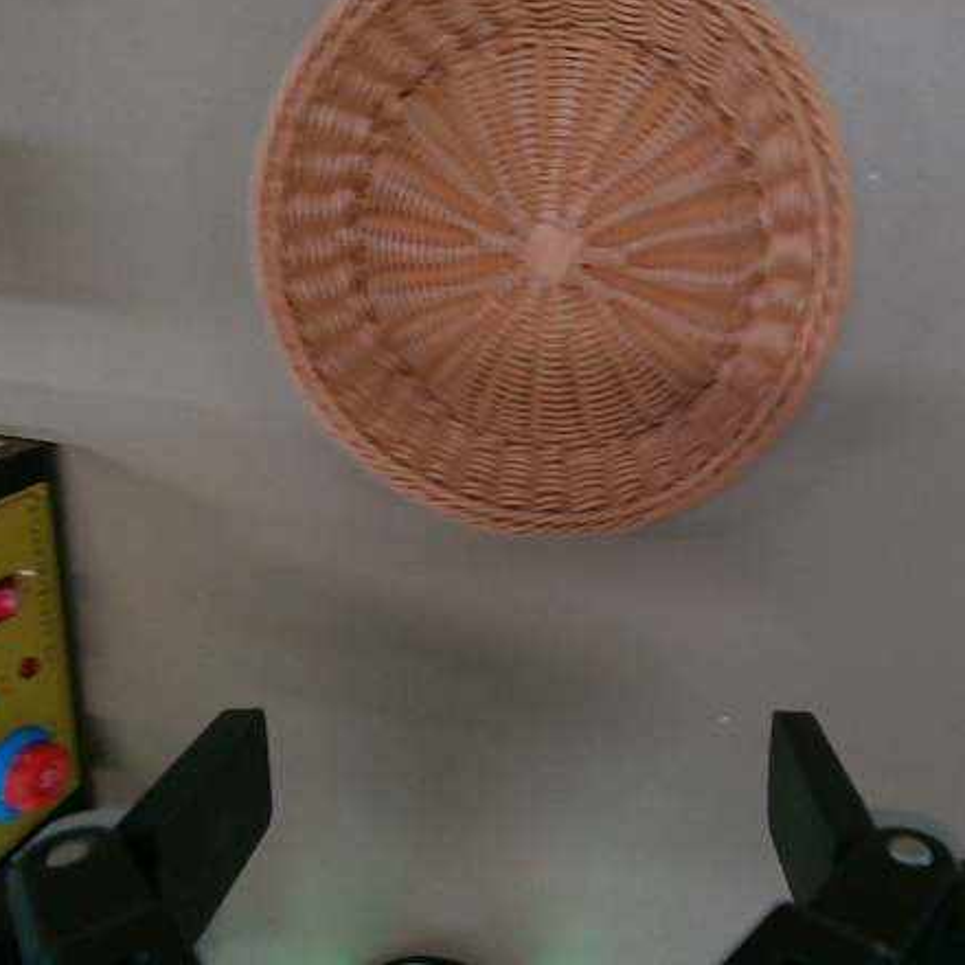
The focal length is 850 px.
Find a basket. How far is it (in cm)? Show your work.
Position in the image: (551, 207)
Opposite edges: (255, 224), (852, 224)
Size in pixels = 852 − 255 = 597 px
Real size ≈ 28.9 cm
Depth = focal length × real size ÷ size in pixels = 850 × 28.9 ÷ 597 = 41.1 cm
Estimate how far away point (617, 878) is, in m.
0.58
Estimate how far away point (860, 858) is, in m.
0.10
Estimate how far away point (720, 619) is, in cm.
51.1
